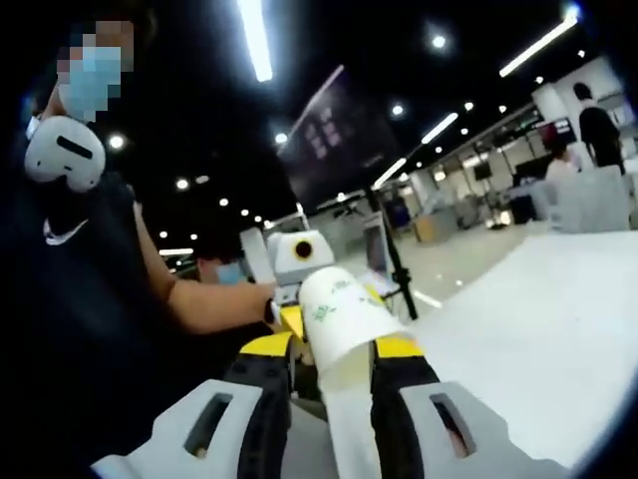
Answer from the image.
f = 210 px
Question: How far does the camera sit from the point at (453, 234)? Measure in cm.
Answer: roughly 494 centimetres

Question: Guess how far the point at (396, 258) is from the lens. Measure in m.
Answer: roughly 0.80 metres

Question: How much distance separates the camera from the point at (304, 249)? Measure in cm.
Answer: roughly 27 centimetres

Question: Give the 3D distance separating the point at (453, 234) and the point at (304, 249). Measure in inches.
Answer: roughly 226 inches

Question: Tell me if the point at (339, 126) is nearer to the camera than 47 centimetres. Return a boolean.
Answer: false

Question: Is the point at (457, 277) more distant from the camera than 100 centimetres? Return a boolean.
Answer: true

